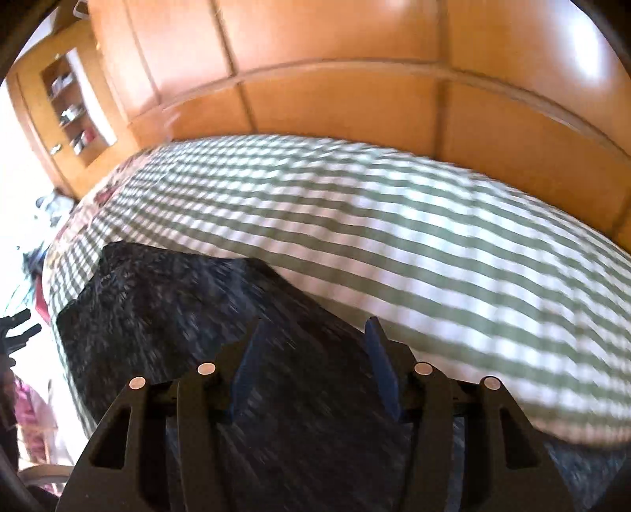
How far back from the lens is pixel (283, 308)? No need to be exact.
21 centimeters.
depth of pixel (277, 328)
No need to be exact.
20 centimeters.
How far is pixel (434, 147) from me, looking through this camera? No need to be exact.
33 centimeters.
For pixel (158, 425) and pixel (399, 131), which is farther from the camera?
Pixel (399, 131).
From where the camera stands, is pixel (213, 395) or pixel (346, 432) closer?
Pixel (213, 395).
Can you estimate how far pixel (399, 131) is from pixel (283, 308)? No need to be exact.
34 centimeters.
